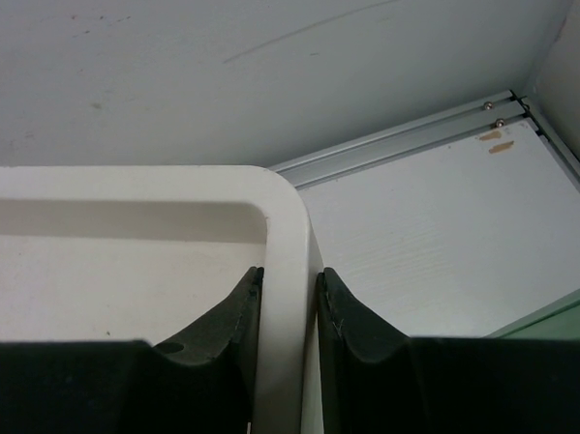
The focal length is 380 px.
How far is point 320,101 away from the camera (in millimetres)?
436

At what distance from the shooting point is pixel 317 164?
48.0 centimetres

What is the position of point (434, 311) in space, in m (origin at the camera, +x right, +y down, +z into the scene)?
(0.140, 0.092, 0.368)

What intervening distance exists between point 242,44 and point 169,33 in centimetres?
6.5

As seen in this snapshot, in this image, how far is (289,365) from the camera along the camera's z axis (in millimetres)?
113

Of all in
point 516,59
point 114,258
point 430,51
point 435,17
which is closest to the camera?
point 114,258

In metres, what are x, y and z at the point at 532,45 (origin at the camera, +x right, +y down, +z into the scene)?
(0.293, -0.207, 0.453)

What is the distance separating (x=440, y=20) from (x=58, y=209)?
39.8 cm

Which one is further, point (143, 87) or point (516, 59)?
point (516, 59)

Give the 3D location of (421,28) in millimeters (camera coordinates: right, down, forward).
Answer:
(137, -196, 392)

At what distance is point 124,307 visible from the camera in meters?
0.159

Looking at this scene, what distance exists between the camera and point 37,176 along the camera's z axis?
0.146 m

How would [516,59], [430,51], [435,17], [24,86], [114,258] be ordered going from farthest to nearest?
[516,59]
[430,51]
[435,17]
[24,86]
[114,258]

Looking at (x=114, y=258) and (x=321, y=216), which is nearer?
(x=114, y=258)

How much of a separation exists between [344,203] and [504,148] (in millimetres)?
197

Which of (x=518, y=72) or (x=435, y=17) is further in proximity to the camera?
(x=518, y=72)

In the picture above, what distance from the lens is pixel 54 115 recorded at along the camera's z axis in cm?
36.1

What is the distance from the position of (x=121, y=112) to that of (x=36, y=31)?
0.098m

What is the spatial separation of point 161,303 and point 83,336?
0.035 metres

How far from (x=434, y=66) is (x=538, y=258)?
240mm

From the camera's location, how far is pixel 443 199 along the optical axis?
418 millimetres

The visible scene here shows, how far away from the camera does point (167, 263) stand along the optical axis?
16.3cm

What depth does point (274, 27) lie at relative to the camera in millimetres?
346
